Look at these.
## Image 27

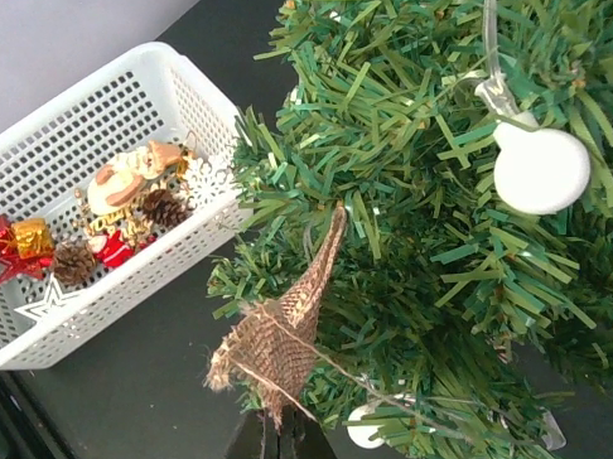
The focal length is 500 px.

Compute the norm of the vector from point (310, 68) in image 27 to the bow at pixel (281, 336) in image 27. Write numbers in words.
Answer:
Eight centimetres
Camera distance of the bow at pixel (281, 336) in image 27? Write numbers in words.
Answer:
Eleven centimetres
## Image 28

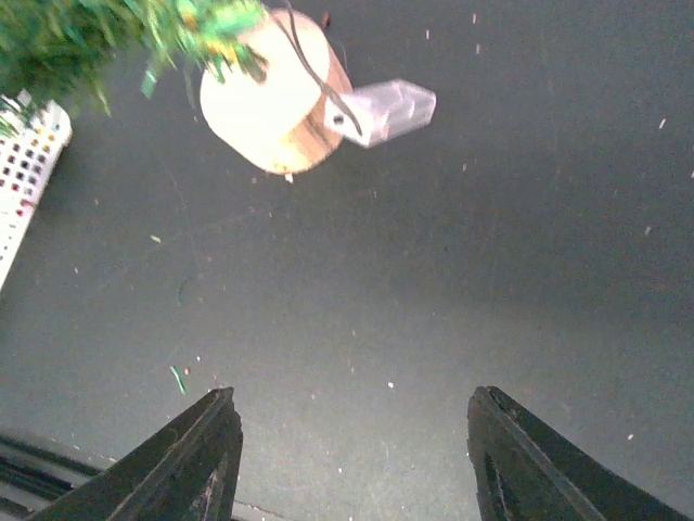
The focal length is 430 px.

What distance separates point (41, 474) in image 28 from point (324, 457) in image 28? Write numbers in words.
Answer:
Twenty-five centimetres
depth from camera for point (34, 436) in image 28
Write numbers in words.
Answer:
Thirty-five centimetres
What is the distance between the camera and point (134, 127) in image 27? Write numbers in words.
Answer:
Sixty centimetres
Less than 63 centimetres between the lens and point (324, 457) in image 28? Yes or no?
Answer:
Yes
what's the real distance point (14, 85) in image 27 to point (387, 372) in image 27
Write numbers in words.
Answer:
Seventy-two centimetres
